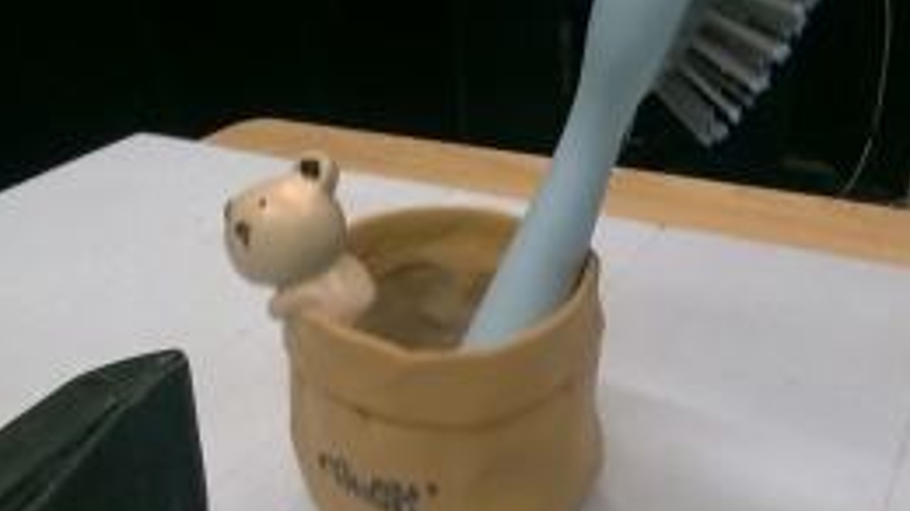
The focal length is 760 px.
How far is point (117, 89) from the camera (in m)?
1.171
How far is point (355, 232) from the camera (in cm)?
20.0
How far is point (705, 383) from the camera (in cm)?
25.8
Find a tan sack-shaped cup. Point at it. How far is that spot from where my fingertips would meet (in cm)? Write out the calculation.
Where the fingertips would meet: pixel (570, 400), depth ~ 11.2 cm
Tan sack-shaped cup: pixel (446, 435), depth ~ 16.5 cm
Forward = object depth - fingertip depth = 16.5 - 11.2 = 5.3 cm
Right of the fingertips ~ -2.3 cm
Down from the fingertips ~ 1.1 cm
Distance = sqrt(forward**2 + right**2 + down**2) = sqrt(5.3**2 + (-2.3)**2 + 1.1**2) = 5.9 cm
